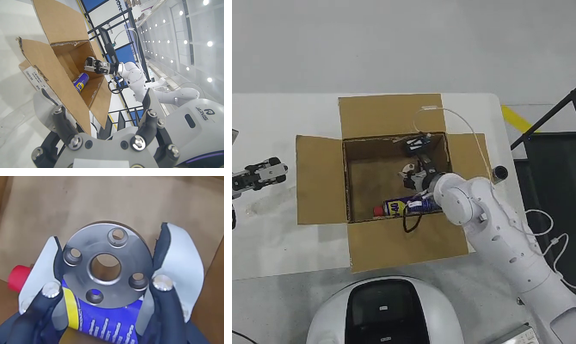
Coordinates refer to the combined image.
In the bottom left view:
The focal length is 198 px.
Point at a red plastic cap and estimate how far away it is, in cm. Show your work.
Position in the image: (18, 278)
Opposite edges: (11, 290), (23, 266)
Size in pixels = √((23 − 11)² + (290 − 266)²) = 27 px
Real size ≈ 3.1 cm
Distance = focal length × real size / size in pixels = 198 × 3.1 / 27 = 22.7 cm
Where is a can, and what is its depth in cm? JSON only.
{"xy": [107, 328], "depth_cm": 19.6}
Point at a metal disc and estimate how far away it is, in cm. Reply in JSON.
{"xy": [126, 263], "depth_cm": 11.2}
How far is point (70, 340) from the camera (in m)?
0.208
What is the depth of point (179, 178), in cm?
22.6
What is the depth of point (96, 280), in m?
0.116
